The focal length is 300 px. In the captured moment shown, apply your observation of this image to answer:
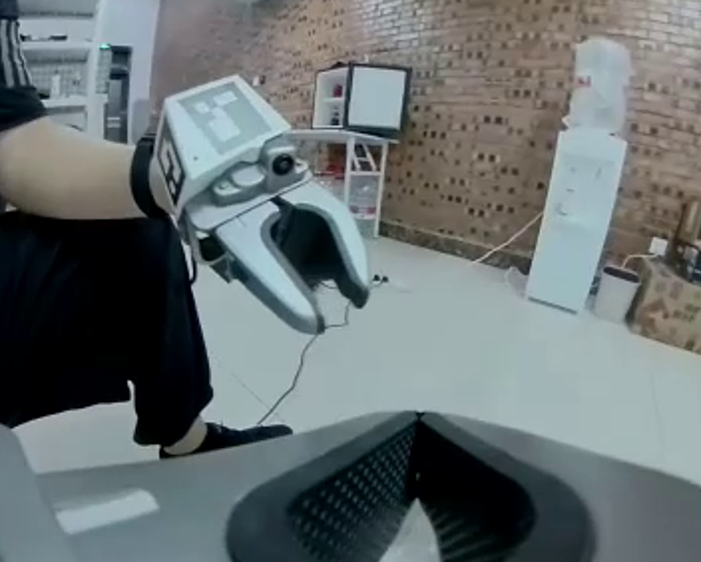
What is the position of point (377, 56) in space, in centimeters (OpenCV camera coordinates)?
(13.0, -168.5, 193.4)

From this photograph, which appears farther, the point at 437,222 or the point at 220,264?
the point at 437,222

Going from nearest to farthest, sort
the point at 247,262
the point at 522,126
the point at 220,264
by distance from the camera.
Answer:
the point at 247,262
the point at 220,264
the point at 522,126

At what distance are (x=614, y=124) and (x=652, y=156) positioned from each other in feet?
1.318

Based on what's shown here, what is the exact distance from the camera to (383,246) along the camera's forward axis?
6.882ft

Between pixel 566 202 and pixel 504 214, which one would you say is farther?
pixel 504 214

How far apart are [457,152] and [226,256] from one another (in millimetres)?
1923

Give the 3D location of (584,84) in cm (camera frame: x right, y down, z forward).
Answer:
(98.9, -88.1, 90.3)

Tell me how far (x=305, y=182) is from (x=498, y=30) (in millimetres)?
1975

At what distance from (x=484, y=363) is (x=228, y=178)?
0.929m

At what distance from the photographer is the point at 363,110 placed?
1.774 metres

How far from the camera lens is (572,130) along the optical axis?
957mm

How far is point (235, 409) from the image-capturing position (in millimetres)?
746

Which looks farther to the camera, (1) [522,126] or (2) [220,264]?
(1) [522,126]

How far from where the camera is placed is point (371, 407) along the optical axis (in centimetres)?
75.1

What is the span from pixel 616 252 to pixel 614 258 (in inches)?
1.47

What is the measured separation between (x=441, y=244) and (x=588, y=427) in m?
1.576

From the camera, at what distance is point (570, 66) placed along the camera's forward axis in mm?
1115

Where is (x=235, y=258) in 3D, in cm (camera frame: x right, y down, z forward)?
(-7.6, -1.4, 19.9)

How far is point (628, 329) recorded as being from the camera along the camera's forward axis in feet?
3.313

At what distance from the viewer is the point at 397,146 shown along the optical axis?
206.4 cm

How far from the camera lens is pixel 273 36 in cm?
265.9

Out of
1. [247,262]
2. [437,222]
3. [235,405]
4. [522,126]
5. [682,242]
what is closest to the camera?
[247,262]
